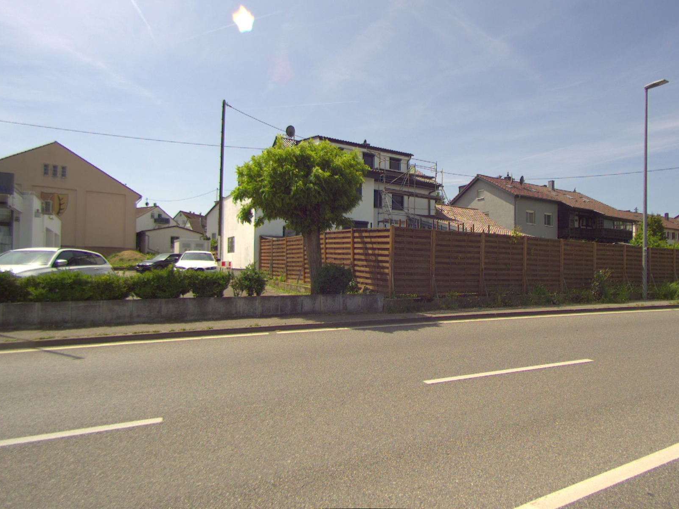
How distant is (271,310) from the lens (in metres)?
9.80

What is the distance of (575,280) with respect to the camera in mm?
14476

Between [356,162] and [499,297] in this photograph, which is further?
[499,297]

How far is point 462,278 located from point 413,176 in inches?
714

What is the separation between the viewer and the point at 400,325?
871 cm

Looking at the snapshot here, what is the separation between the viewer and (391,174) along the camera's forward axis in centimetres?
2965

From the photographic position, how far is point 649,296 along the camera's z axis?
15.3 meters

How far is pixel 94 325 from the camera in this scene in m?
8.03

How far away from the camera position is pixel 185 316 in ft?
29.8

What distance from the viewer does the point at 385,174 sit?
29.5 meters

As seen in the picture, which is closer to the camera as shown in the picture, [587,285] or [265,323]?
[265,323]

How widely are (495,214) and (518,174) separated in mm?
5425

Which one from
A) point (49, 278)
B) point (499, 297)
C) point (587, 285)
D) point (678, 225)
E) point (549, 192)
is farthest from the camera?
point (678, 225)

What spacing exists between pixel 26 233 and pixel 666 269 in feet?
89.2

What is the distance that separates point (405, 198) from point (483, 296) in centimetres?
1961

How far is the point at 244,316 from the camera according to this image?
9171 mm

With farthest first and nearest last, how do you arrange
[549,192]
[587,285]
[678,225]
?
[678,225] → [549,192] → [587,285]

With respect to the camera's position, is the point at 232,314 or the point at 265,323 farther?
the point at 232,314

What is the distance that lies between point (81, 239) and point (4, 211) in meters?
32.9

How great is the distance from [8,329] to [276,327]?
452 cm

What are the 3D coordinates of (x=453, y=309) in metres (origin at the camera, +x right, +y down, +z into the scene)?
(2.99, 1.37, 10.81)

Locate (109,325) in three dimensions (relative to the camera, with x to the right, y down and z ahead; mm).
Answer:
(-4272, 1267, 8090)

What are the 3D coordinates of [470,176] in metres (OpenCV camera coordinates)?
(13.69, -7.81, 42.70)
